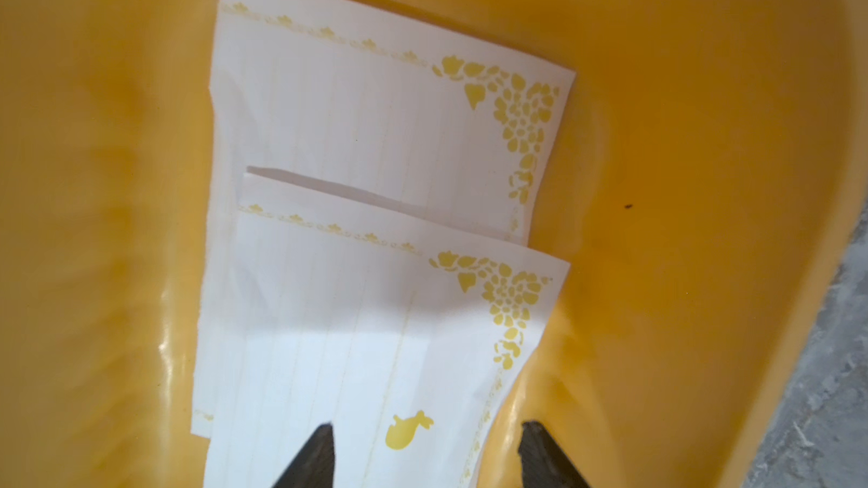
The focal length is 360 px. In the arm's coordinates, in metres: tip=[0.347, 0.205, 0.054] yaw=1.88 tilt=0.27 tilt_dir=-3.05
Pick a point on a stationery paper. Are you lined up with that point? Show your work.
Stationery paper: at (390, 314)
Going straight down, the gripper lands at: (429, 376)
Gap right in the picture ~ -0.013 m
Gap up in the picture ~ 0.022 m
Picture right, in the arm's axes = (cos(yaw), sin(yaw)) = (cos(1.88), sin(1.88)) = (-0.304, 0.953)
Picture up, in the arm's axes = (-sin(yaw), cos(yaw)) = (-0.953, -0.304)
Move = gap right * picture right + gap up * picture up = -0.013 * (-0.304, 0.953) + 0.022 * (-0.953, -0.304) = (-0.017, -0.019) m
New position = tip + move = (0.347, 0.205) + (-0.017, -0.019) = (0.330, 0.186) m
Distance to move = sqrt((-0.017)**2 + (-0.019)**2) = 0.025 m
Lined up (within 0.02 m)? 0.025 >= 0.02, so no
